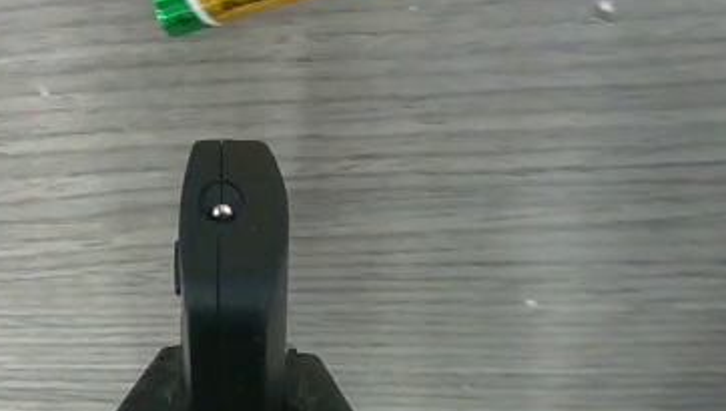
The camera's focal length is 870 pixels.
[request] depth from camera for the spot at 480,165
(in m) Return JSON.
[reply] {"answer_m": 0.155}
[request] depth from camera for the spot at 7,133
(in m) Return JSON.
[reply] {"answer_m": 0.155}
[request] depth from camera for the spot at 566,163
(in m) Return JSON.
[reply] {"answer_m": 0.155}
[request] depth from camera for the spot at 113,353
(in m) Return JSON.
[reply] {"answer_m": 0.170}
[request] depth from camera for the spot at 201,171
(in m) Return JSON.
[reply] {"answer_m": 0.108}
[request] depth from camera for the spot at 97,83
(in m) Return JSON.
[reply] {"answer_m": 0.152}
